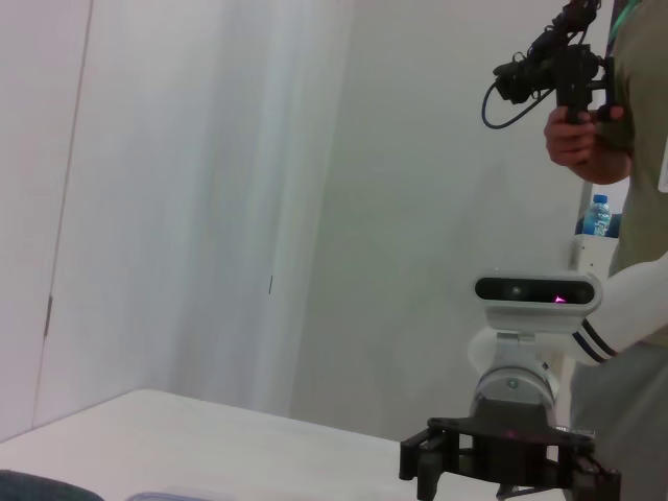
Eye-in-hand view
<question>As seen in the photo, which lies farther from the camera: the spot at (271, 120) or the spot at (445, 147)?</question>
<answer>the spot at (445, 147)</answer>
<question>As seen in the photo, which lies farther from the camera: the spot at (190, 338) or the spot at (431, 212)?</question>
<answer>the spot at (431, 212)</answer>
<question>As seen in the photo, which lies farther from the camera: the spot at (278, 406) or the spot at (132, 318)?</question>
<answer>the spot at (278, 406)</answer>
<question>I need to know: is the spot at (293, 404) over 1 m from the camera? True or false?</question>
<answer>true</answer>
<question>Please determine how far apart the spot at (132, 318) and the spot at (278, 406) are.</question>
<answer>approx. 0.69 m</answer>
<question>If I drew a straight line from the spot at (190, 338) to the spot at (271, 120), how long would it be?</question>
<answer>approx. 0.40 m</answer>
